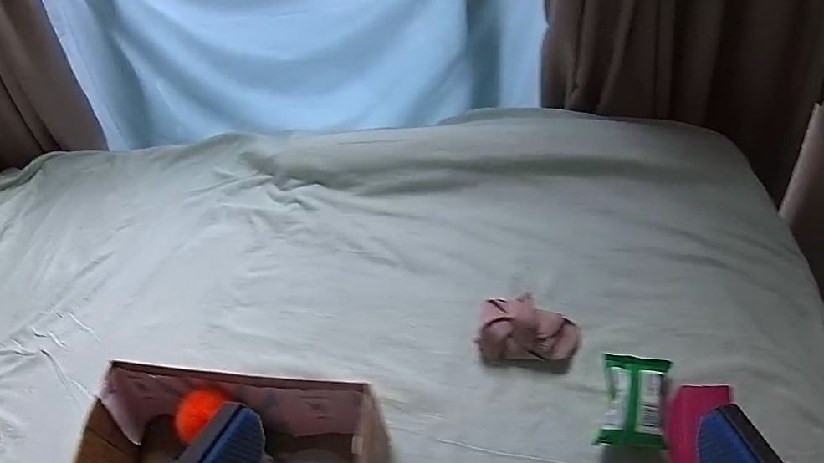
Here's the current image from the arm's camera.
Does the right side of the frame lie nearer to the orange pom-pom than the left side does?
No.
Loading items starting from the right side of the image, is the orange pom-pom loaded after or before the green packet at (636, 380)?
After.
